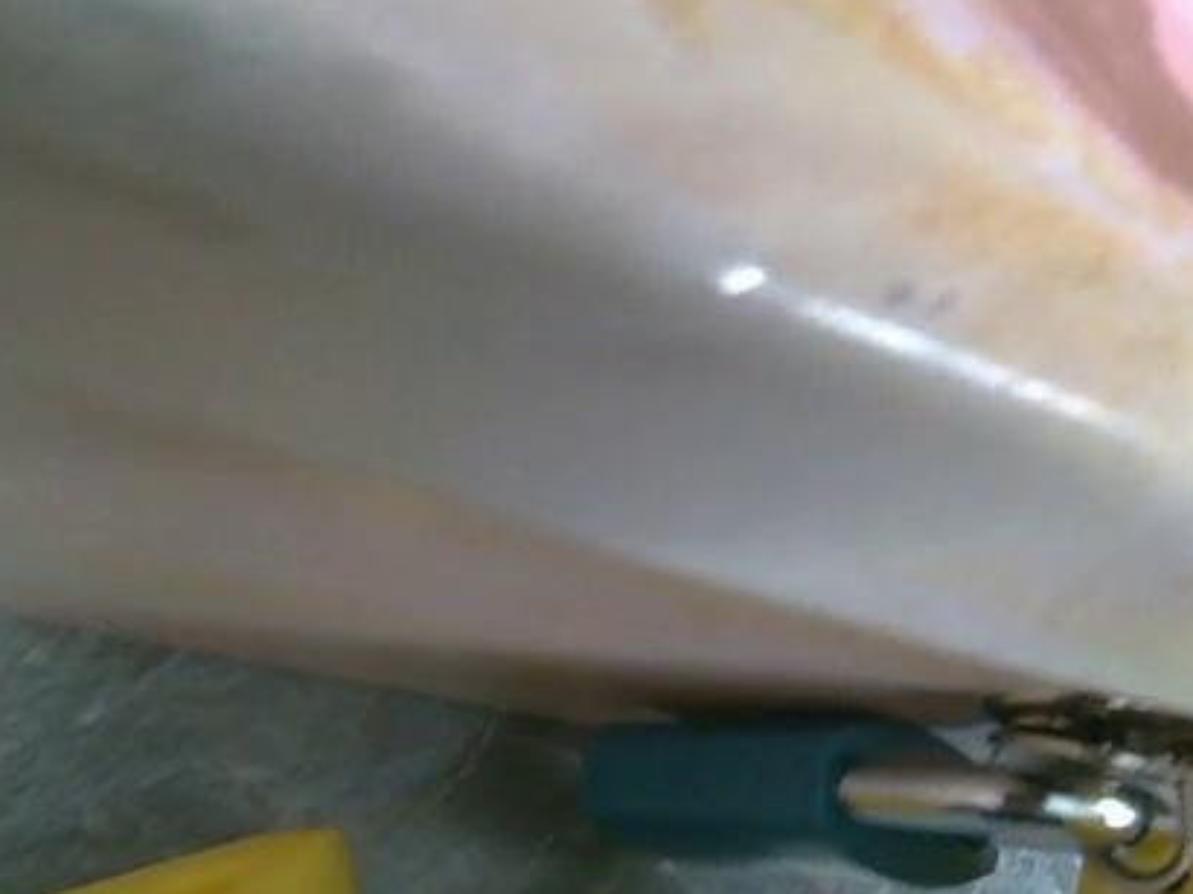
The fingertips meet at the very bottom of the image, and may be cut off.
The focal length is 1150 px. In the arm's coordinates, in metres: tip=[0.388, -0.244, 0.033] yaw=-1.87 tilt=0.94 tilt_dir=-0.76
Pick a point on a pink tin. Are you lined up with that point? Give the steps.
Pink tin: at (746, 196)
Where the gripper would land if lowered straight down: (716, 883)
Error right in the image ≈ -0.036 m (measured parallel to the ground, though from here the point appears right of the landing spot)
Error up in the image ≈ 0.017 m
Image right, in the arm's axes = (cos(yaw), sin(yaw)) = (cos(-1.87), sin(-1.87)) = (-0.295, -0.956)
Image up, in the arm's axes = (-sin(yaw), cos(yaw)) = (0.956, -0.295)
Move = error right × image right + error up × image up = -0.036 × (-0.295, -0.956) + 0.017 × (0.956, -0.295) = (0.027, 0.029) m
New position = tip + move = (0.388, -0.244) + (0.027, 0.029) = (0.415, -0.215) m
Length of the move = √(0.027² + 0.029²) = 0.040 m
Lined up (within 0.02 m)? 0.040 ≥ 0.02, so no
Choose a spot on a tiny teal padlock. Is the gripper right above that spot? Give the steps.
Tiny teal padlock: at (731, 790)
Where the gripper would land if lowered straight down: (716, 883)
Error right in the image ≈ -0.006 m
Error up in the image ≈ 0.006 m
Image right, in the arm's axes = (cos(yaw), sin(yaw)) = (cos(-1.87), sin(-1.87)) = (-0.295, -0.956)
Image up, in the arm's axes = (-sin(yaw), cos(yaw)) = (0.956, -0.295)
Move = error right × image right + error up × image up = -0.006 × (-0.295, -0.956) + 0.006 × (0.956, -0.295) = (0.008, 0.004) m
New position = tip + move = (0.388, -0.244) + (0.008, 0.004) = (0.396, -0.240) m
Length of the move = √(0.008² + 0.004²) = 0.009 m
Lined up (within 0.02 m)? 0.009 < 0.02, so yes
